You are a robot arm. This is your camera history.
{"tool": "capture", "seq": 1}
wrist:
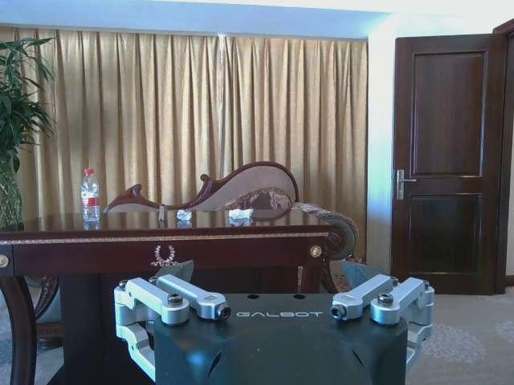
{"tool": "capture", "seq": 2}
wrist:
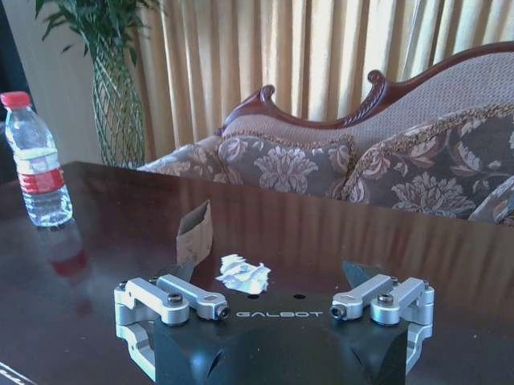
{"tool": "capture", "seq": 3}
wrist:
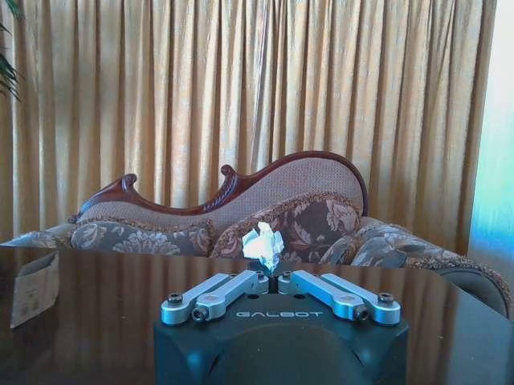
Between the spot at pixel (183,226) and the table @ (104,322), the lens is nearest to the table @ (104,322).
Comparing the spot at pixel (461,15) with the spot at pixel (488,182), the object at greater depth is the spot at pixel (461,15).
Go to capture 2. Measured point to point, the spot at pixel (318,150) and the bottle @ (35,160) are 1.2 m apart.
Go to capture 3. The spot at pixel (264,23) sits 2.2 m from the camera.
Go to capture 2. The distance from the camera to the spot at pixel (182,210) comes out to 0.5 m.
